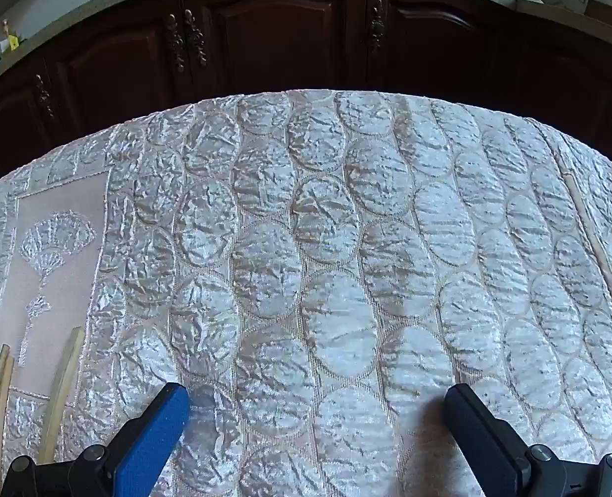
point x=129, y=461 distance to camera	59mm
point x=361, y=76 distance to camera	603mm
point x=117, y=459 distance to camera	57mm
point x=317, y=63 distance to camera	578mm
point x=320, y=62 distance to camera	577mm
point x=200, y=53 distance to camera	528mm
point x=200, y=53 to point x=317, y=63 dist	246mm
